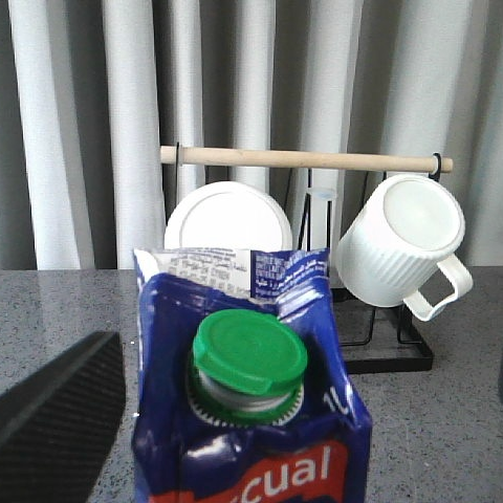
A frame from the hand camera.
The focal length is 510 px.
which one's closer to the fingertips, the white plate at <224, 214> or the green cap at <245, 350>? green cap
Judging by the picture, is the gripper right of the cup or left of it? left
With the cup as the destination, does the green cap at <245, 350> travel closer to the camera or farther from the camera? farther
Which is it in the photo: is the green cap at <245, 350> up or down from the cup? down
